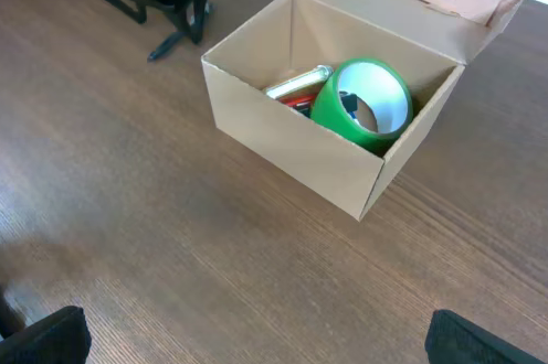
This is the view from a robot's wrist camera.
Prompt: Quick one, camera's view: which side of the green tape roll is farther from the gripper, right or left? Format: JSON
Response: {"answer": "right"}

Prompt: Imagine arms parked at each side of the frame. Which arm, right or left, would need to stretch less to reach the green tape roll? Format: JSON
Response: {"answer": "right"}

